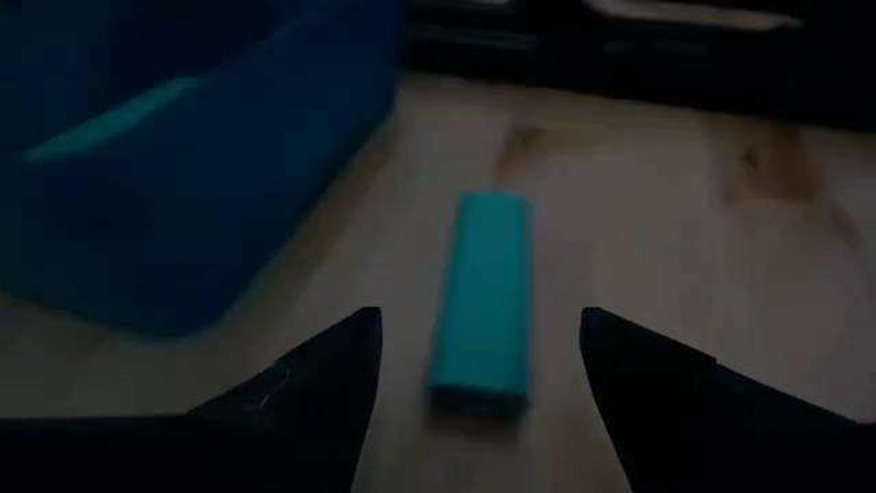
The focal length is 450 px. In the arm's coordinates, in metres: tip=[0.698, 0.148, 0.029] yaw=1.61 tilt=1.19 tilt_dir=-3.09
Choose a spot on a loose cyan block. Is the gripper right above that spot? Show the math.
Loose cyan block: at (482, 300)
Where the gripper would land: (483, 345)
Error right in the picture ~ 0.001 m
Error up in the picture ~ 0.015 m
Picture right, in the arm's axes = (cos(yaw), sin(yaw)) = (cos(1.61), sin(1.61)) = (-0.039, 0.999)
Picture up, in the arm's axes = (-sin(yaw), cos(yaw)) = (-0.999, -0.039)
Move = error right * picture right + error up * picture up = 0.001 * (-0.039, 0.999) + 0.015 * (-0.999, -0.039) = (-0.015, 0.000) m
New position = tip + move = (0.698, 0.148) + (-0.015, 0.000) = (0.683, 0.148) m
Length of the move = sqrt((-0.015)**2 + 0.000**2) = 0.015 m
Lined up (within 0.02 m)? 0.015 < 0.02, so yes
